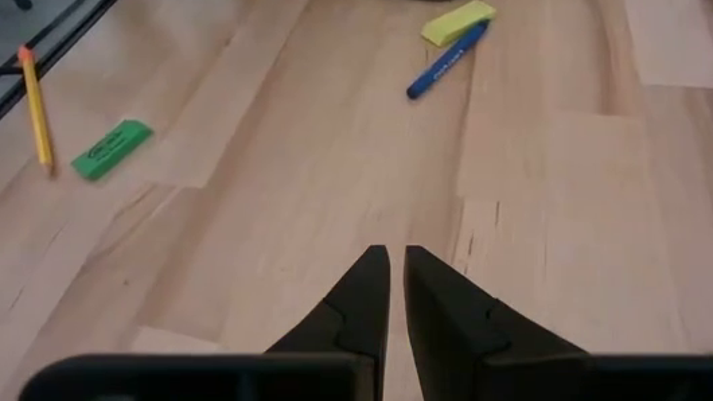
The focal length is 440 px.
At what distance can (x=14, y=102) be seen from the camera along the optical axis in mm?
334

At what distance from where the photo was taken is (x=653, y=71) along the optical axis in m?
0.246

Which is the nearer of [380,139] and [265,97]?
[380,139]

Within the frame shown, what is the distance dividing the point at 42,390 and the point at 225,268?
0.611ft

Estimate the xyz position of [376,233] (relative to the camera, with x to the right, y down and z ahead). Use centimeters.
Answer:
(1.0, 1.6, 21.4)

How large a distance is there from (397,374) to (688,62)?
0.793ft

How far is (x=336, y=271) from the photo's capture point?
20.5 cm

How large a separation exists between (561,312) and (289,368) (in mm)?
171

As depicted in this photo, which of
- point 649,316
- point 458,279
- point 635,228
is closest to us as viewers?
point 458,279

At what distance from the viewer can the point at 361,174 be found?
9.32 inches

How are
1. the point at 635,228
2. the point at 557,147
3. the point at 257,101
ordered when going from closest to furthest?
the point at 635,228, the point at 557,147, the point at 257,101

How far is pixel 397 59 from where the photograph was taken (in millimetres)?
289

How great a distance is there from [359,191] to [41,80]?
0.296 meters

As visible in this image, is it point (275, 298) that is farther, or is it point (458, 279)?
point (275, 298)

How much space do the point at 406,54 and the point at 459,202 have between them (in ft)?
0.411

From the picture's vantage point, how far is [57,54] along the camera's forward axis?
0.367 metres

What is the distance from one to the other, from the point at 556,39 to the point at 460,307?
0.261 m

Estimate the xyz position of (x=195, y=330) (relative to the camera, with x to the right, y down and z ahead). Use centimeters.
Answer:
(-7.3, 5.9, 19.9)

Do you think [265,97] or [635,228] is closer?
[635,228]

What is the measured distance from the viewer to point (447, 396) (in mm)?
79

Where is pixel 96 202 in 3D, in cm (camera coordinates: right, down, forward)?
(-15.4, 0.1, 25.7)

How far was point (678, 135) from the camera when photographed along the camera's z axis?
8.56 inches

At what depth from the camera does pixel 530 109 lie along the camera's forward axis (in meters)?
0.244
